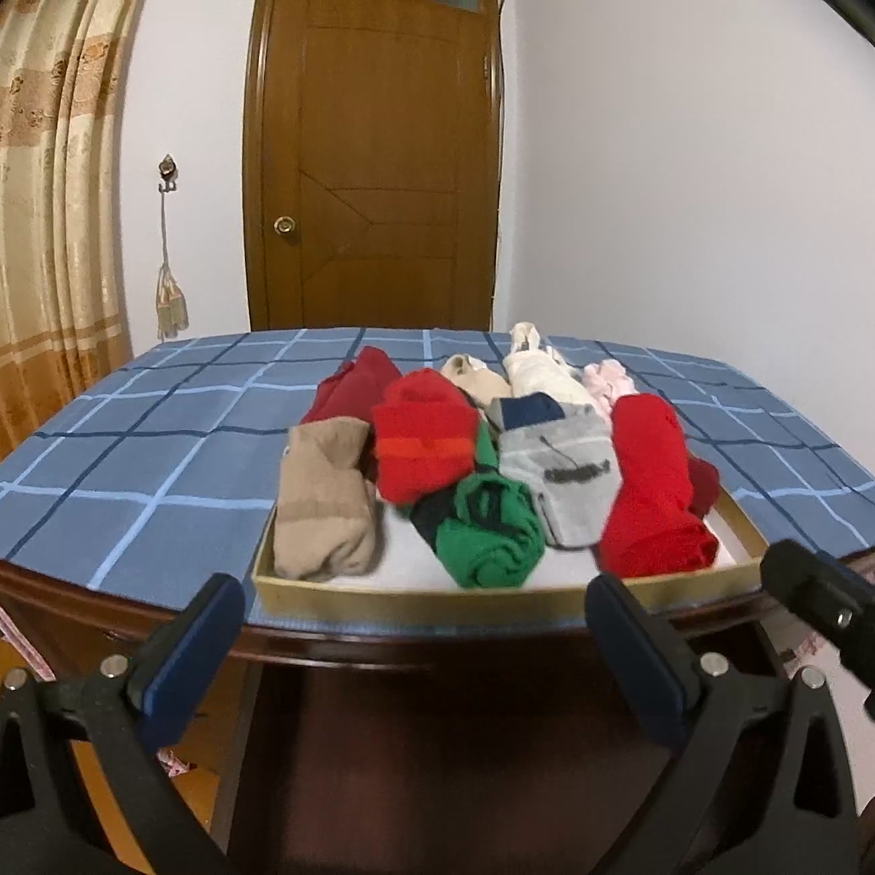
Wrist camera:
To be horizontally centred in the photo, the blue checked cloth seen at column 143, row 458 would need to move right.
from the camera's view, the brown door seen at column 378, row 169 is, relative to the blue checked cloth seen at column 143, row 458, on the right.
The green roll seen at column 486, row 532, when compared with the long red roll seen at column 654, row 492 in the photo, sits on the left.
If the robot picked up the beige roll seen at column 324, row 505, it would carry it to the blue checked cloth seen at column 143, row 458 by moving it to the left in the frame.
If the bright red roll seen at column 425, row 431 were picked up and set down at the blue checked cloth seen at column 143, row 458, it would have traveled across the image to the left.
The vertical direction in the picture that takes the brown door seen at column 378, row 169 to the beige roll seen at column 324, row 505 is down.
